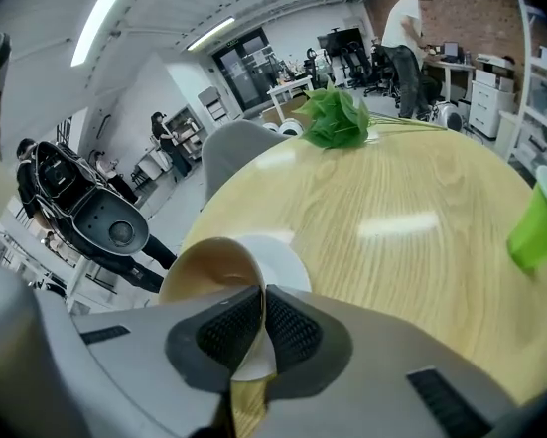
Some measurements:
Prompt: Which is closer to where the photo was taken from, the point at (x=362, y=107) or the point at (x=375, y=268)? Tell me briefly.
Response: It's the point at (x=375, y=268).

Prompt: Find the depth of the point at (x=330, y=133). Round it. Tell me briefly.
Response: 25 cm.

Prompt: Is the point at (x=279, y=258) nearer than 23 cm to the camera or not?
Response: Yep

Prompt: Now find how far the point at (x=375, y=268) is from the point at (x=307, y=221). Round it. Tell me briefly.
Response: ~9 cm

